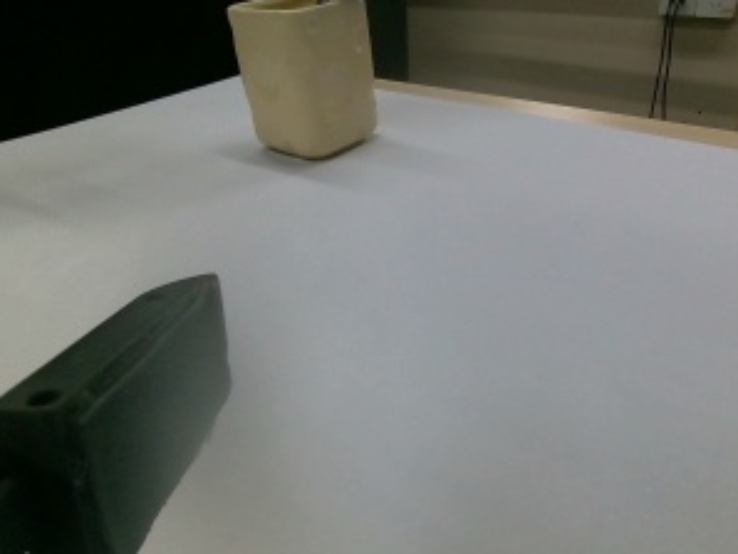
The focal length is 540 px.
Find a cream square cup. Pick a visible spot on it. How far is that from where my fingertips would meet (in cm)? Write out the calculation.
Where the fingertips would meet: at (479, 288), depth ≈ 11.2 cm
Cream square cup: at (300, 40), depth ≈ 36.3 cm
Forward = object depth - fingertip depth = 36.3 - 11.2 = 25.1 cm
Right of the fingertips ≈ -10.1 cm
Down from the fingertips ≈ -15.3 cm
Straight-line distance = √(forward² + right² + down²) = √(25.1² + (-10.1)² + (-15.3)²) = 31.1 cm
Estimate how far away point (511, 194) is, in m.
0.349
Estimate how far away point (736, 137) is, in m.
0.458
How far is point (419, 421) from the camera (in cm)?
19.7
